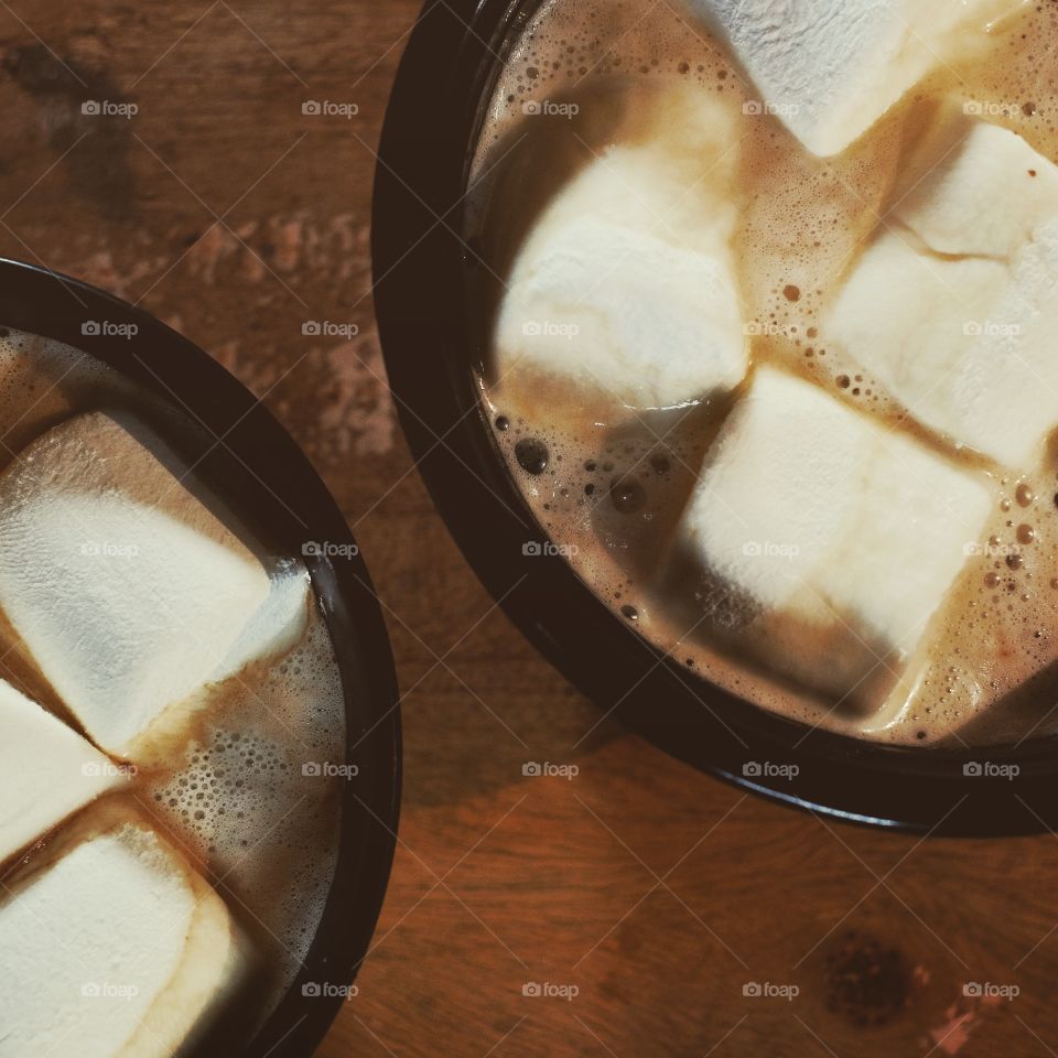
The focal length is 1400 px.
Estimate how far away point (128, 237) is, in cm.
14.0
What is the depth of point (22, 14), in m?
0.140
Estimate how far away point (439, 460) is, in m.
0.132
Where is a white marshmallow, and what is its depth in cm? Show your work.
Position in the image: (826, 539)
Edge pixels: (756, 374), (892, 684)
Apparent span = sqrt((892 - 756)^2 + (684 - 374)^2) = 339 px
Physical span: about 3.2 cm
Distance from the camera = focal length * physical span / apparent span = 1400 * 3.2 / 339 = 13.2 cm
